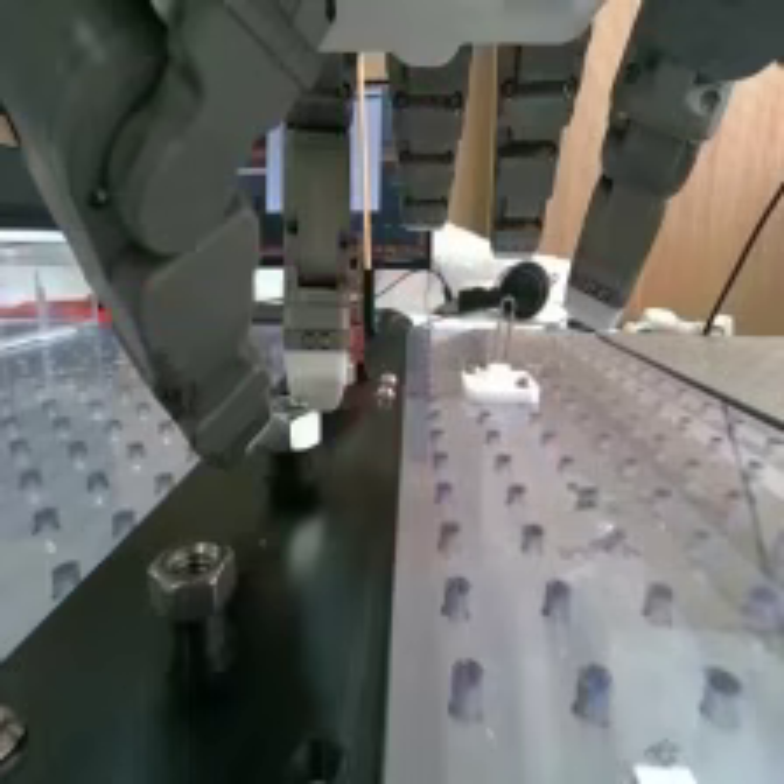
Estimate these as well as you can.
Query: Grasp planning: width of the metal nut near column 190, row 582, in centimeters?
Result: 1.3 centimeters
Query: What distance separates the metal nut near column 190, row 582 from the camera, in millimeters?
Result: 78 millimeters
